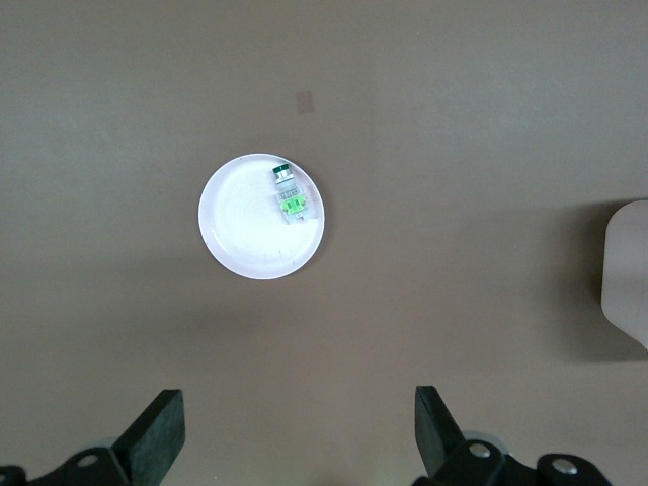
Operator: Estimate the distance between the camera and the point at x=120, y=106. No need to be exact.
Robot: 57 centimeters
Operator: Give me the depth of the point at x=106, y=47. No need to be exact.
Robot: 55 centimeters
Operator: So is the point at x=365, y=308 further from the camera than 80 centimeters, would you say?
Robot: No
